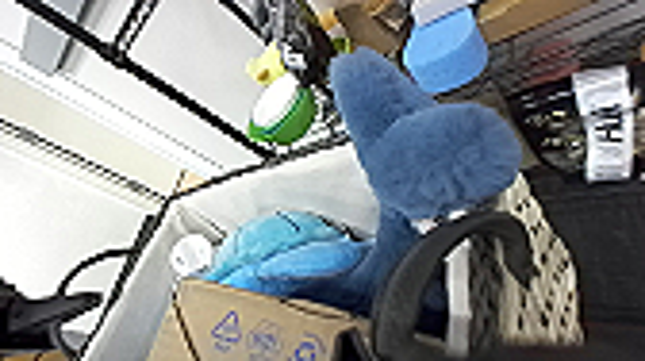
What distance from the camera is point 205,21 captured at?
802mm

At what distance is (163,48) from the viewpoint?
90.0 centimetres

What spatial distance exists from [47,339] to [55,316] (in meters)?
0.052

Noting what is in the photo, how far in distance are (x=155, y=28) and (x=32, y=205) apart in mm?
2022

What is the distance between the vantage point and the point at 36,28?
901 mm

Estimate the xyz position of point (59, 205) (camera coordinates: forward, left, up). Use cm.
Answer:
(224.8, 171.1, -14.7)

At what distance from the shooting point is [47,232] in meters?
2.210

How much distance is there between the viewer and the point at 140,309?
35.1 cm

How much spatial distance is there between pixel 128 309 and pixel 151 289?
0.028 m

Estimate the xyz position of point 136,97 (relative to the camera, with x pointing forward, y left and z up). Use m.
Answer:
(1.175, 0.622, 0.302)

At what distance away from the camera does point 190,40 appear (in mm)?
869

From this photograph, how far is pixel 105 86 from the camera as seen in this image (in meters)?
1.082

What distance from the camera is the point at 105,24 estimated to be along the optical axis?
2.686 ft

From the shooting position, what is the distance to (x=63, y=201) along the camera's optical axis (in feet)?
7.416

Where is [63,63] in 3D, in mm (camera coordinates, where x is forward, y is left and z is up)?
(997, 748, 361)
